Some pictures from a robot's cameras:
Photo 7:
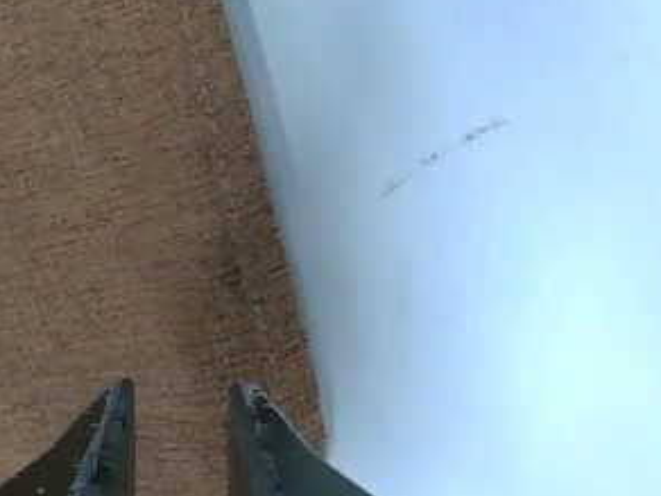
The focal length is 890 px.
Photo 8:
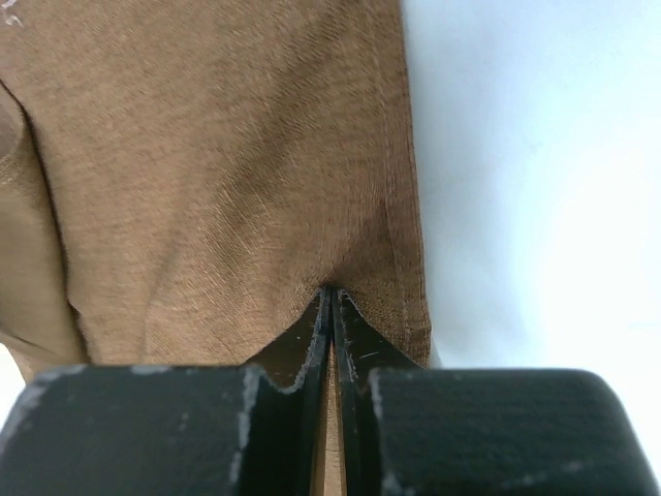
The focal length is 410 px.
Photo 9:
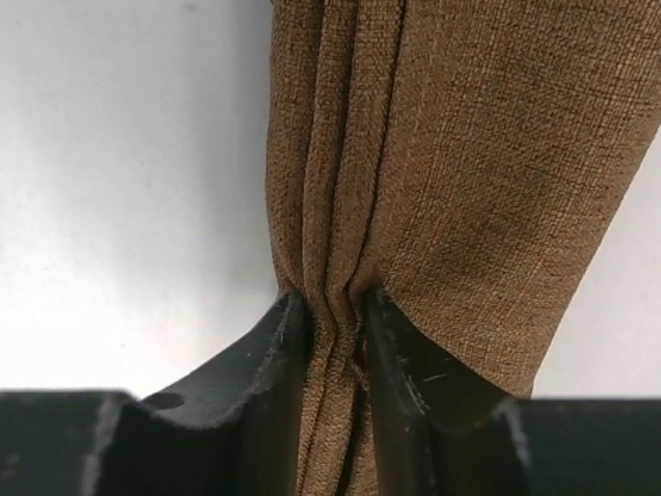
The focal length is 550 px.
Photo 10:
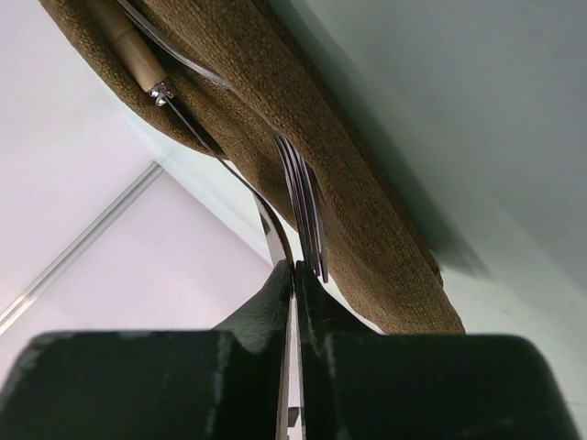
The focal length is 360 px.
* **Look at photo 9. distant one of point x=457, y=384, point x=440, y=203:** point x=440, y=203
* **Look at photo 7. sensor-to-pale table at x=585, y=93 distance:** 15.6cm
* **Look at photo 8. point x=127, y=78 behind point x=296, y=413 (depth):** 9.8cm
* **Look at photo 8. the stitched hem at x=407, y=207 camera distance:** 11.8cm
